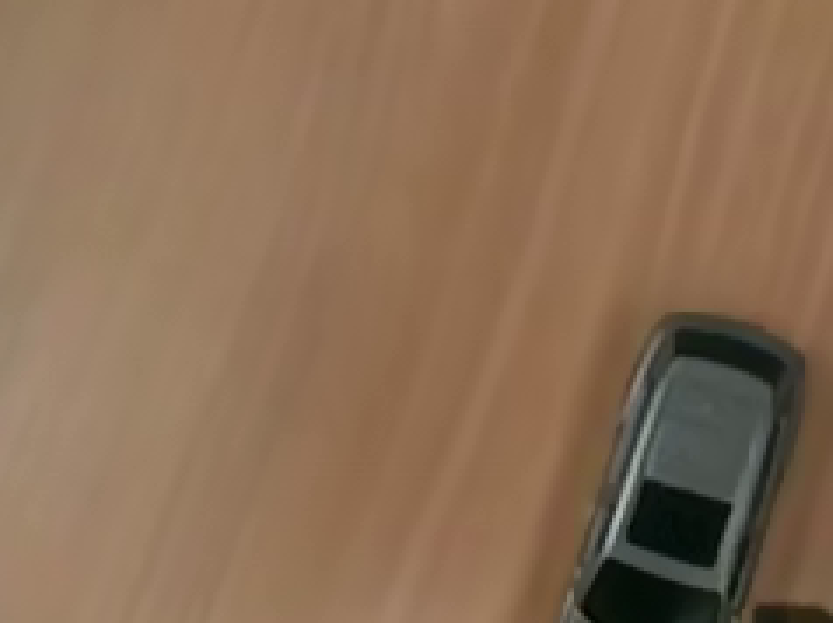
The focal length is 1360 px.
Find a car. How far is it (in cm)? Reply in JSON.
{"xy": [677, 530], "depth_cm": 19.8}
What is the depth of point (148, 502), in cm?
22.3
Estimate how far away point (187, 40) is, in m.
0.231
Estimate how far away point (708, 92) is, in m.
0.226
